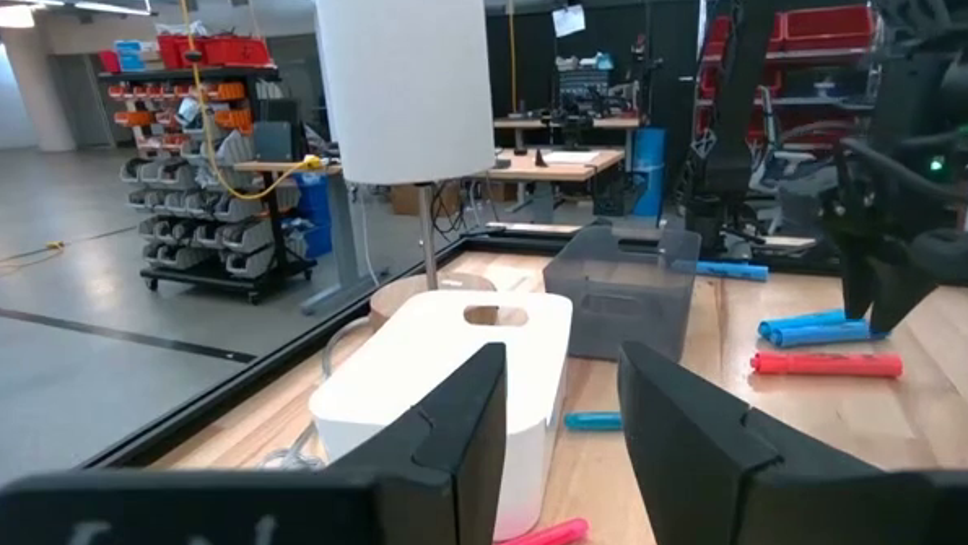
From the camera's view, which side of the blue marker at <581, 420> faces away from the red marker at <771, 363>, left or right, so a sideways reach there won't hit the red marker at <771, 363>? -> left
Which edge should a side-to-side scan start from, left or right, if the red marker at <771, 363> is meant to come ahead of the blue marker at <581, 420>? -> right
